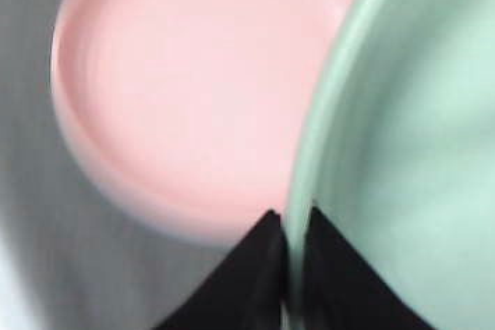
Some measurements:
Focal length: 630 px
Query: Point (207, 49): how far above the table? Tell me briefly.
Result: It's 0 mm up.
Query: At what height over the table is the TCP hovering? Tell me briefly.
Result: The drop is 236 mm.
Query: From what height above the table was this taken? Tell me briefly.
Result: The camera is at 358 mm.
